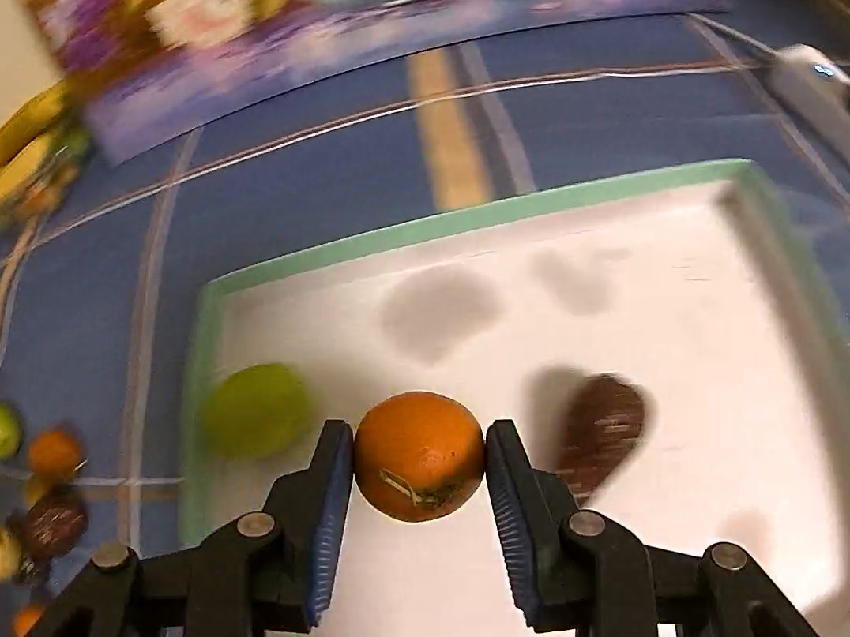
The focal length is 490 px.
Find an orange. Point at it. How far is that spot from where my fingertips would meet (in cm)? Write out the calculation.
Where the fingertips would meet: pixel (418, 442), depth ~ 12.9 cm
Orange: pixel (418, 445), depth ~ 10.9 cm
Forward = object depth - fingertip depth = 10.9 - 12.9 = -2.0 cm
Right of the fingertips ~ 0.0 cm
Down from the fingertips ~ -0.5 cm
Total distance = sqrt(forward**2 + right**2 + down**2) = sqrt((-2.0)**2 + 0.0**2 + (-0.5)**2) = 2.1 cm
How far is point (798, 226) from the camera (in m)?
0.20
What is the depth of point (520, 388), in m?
0.20
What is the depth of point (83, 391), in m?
0.26
